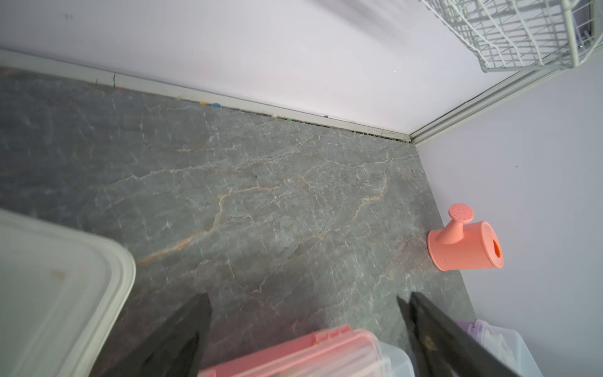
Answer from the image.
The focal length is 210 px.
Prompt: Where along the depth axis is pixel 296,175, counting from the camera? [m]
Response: 0.36 metres

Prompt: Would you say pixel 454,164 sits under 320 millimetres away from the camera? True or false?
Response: False

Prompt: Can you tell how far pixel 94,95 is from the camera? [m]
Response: 0.24 metres

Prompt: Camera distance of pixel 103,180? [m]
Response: 0.22 metres

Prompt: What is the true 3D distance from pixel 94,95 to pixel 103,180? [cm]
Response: 10 centimetres

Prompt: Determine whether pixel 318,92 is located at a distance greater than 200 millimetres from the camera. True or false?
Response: True

